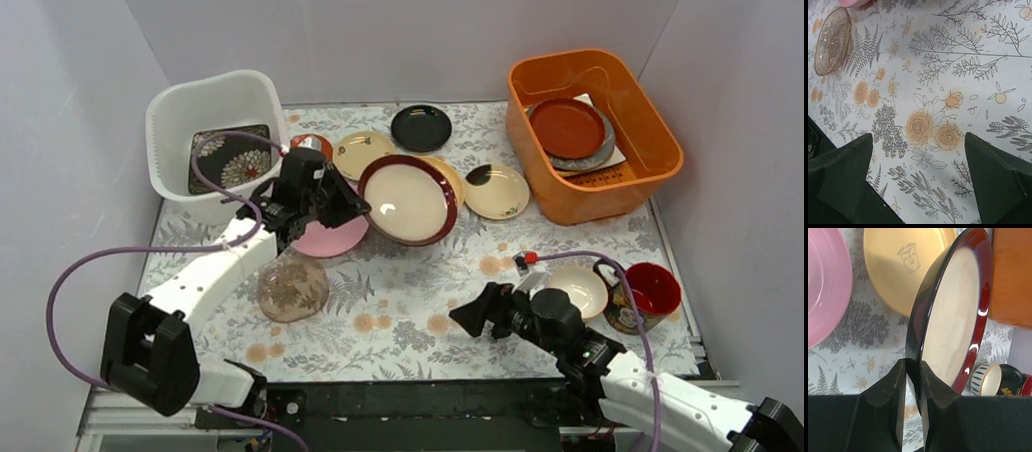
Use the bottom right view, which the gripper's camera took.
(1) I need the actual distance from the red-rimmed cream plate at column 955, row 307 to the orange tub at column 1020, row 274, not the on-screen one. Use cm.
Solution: Roughly 28.9 cm.
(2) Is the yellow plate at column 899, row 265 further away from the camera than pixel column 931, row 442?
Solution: Yes.
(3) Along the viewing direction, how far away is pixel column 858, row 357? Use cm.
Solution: Close to 28.6 cm.
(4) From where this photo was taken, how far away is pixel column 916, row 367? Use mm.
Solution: Roughly 128 mm from the viewpoint.
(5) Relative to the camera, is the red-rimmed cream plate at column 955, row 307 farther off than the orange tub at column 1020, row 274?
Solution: No.
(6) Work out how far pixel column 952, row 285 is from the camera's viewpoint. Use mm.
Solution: 194 mm.
